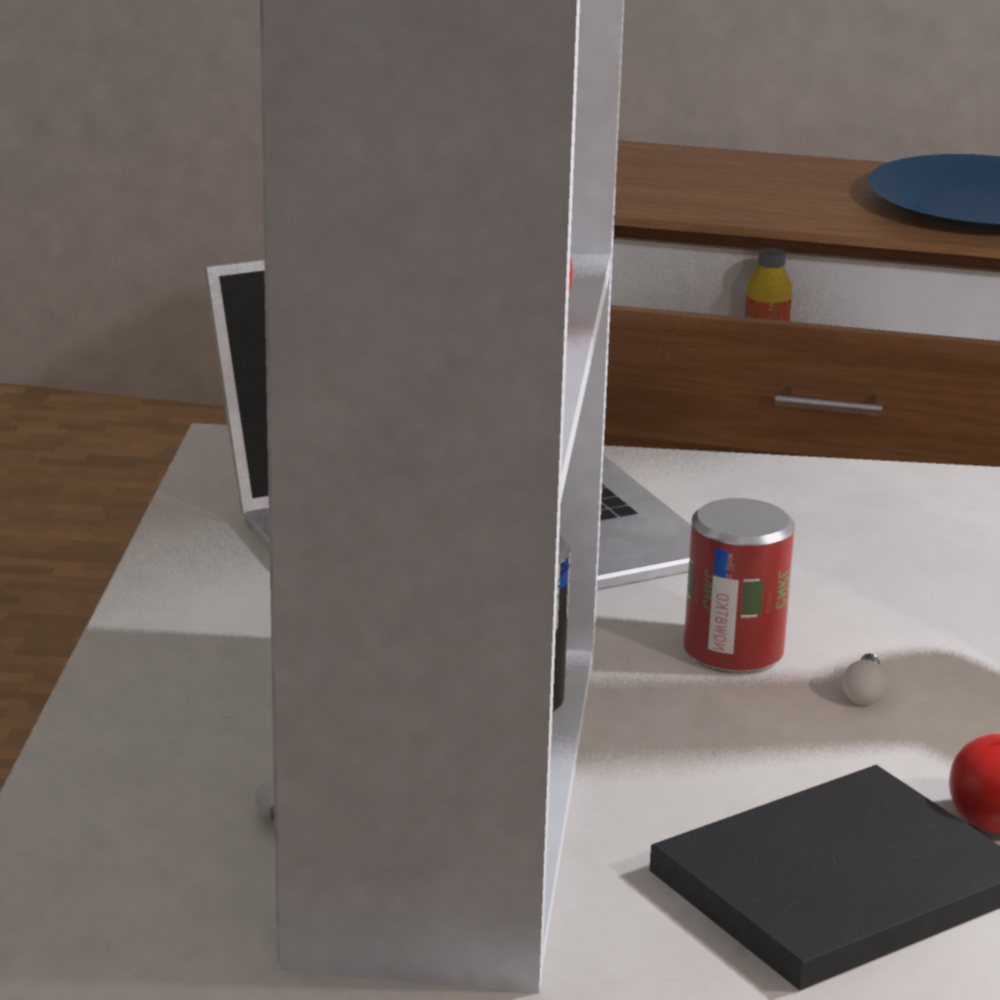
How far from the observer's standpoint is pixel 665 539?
1.883 meters

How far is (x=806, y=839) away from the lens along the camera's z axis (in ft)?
4.827

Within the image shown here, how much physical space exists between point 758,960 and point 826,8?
2.433 m

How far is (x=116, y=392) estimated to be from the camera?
4087 millimetres

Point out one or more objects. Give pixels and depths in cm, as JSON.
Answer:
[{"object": "bulb", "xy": [865, 680], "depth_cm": 165.2}]

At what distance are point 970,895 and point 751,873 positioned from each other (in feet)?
0.432

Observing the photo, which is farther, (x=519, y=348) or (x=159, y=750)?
(x=159, y=750)

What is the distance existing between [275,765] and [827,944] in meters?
0.338

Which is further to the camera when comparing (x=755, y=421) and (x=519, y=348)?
(x=755, y=421)

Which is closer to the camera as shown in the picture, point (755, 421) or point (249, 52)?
point (755, 421)

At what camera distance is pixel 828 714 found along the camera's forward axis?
1.657m

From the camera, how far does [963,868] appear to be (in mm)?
1446

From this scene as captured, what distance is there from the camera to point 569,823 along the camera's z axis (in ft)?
4.986

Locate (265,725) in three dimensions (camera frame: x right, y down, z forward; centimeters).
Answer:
(-16.2, 15.5, 162.4)

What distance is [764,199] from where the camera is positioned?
8.709 feet

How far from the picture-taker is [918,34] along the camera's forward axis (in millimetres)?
3561

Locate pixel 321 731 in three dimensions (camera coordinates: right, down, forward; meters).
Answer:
(-0.098, 0.128, 1.299)

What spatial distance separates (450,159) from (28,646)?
2.216 m
